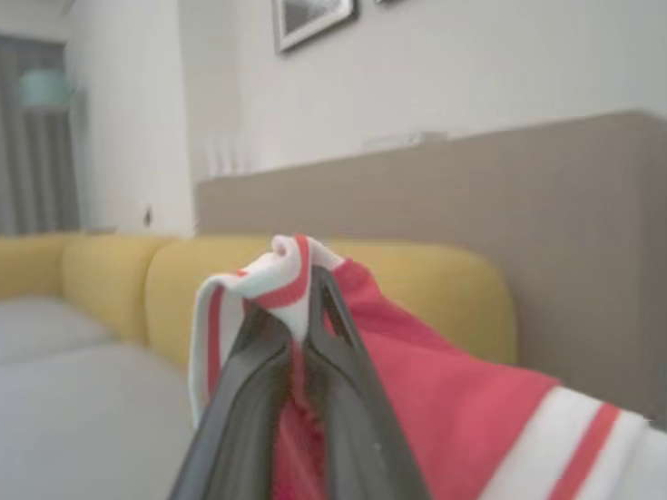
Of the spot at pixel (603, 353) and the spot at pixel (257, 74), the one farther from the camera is the spot at pixel (257, 74).
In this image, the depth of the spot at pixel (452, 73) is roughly 46 in.
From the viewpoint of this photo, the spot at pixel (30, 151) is 114 in away.
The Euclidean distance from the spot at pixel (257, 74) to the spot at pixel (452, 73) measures 34 in.
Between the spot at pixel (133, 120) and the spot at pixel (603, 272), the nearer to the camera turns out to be the spot at pixel (603, 272).
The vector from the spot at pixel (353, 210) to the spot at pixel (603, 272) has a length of 21 in.
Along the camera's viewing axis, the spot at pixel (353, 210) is 43 in out.
